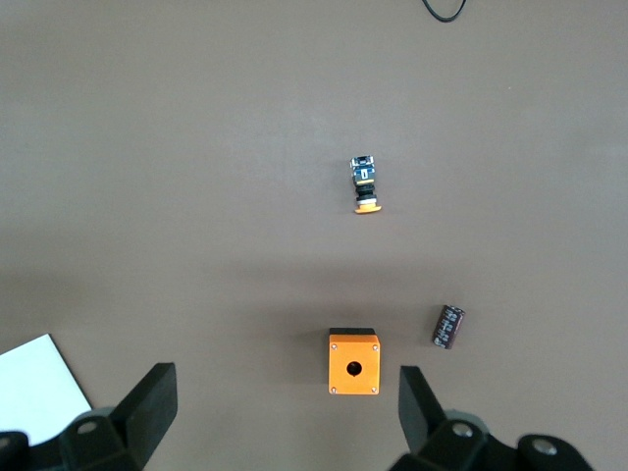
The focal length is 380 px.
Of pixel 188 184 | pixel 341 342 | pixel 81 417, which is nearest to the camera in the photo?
pixel 81 417

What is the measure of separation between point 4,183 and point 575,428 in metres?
0.991

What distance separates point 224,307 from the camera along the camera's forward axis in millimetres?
602

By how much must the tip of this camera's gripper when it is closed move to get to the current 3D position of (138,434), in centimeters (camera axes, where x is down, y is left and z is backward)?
(0.2, 4.5, 4.6)

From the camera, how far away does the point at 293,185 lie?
57.9 centimetres

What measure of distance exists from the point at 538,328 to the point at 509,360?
0.068 meters

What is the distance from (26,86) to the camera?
0.573 meters

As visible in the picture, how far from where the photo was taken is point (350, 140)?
0.569 meters

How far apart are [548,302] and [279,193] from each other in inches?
17.78

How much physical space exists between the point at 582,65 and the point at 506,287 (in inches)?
13.61

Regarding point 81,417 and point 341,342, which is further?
point 341,342

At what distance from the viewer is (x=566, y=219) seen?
1.884 ft

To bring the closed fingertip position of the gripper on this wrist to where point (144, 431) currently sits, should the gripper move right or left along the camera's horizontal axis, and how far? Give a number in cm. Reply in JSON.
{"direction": "left", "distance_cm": 4.5}

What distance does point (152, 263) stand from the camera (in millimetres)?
598

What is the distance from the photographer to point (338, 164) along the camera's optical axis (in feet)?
1.882

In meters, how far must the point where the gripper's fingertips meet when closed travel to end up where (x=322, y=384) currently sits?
0.482

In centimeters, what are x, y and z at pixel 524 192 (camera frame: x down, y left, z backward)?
(-6.7, -31.5, -57.2)

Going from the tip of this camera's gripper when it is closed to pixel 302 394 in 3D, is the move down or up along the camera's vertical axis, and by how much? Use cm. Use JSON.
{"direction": "down", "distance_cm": 19.7}

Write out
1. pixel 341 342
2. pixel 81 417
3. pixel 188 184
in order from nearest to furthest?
pixel 81 417 < pixel 341 342 < pixel 188 184

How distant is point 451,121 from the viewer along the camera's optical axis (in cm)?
56.3

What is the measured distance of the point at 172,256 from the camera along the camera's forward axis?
59.6 cm

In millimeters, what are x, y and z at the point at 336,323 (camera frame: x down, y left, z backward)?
(136, -31, -601)

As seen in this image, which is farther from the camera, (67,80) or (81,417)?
(67,80)

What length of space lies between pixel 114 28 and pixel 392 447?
0.786 meters

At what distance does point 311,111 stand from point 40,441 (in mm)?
604

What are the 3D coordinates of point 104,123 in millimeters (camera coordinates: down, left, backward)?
(-174, 324, -576)
